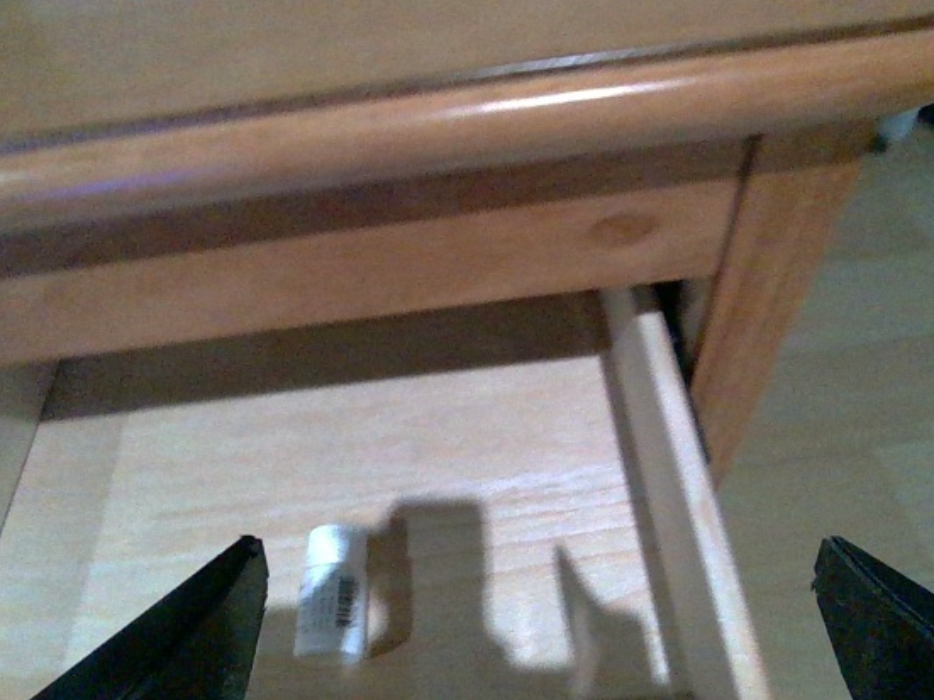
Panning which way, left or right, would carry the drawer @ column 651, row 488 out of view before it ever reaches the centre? Left
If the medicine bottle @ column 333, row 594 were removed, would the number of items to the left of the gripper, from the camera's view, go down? Yes
